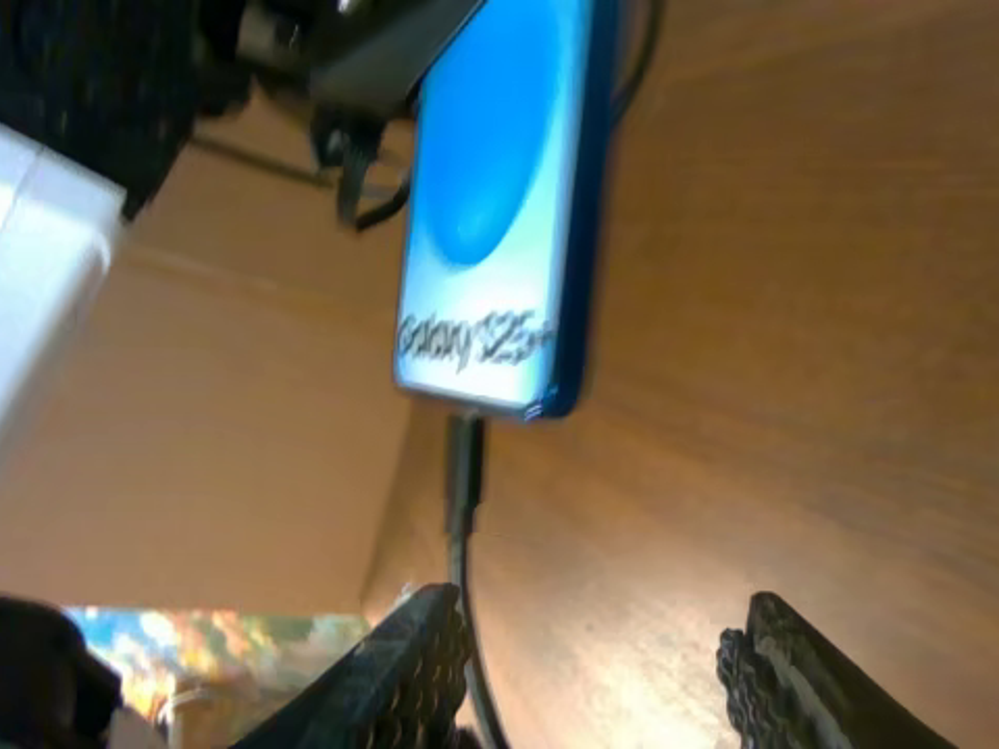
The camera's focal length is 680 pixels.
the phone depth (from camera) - 12cm.
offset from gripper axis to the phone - Left 2cm, then up 7cm.
